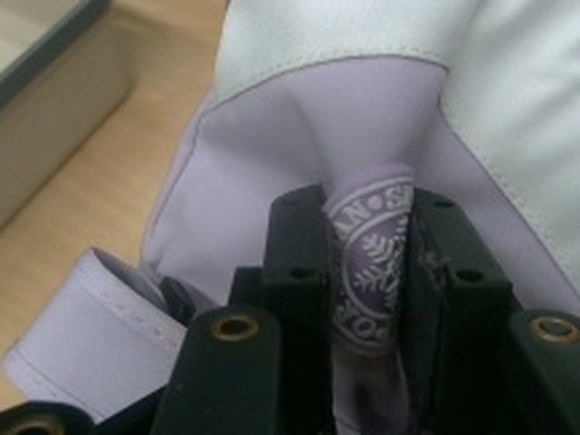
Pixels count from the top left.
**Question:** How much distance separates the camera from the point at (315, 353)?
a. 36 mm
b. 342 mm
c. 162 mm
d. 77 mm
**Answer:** d. 77 mm

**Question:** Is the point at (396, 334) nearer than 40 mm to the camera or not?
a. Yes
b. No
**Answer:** b. No

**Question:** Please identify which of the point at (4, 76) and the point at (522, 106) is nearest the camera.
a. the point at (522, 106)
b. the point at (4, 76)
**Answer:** a. the point at (522, 106)

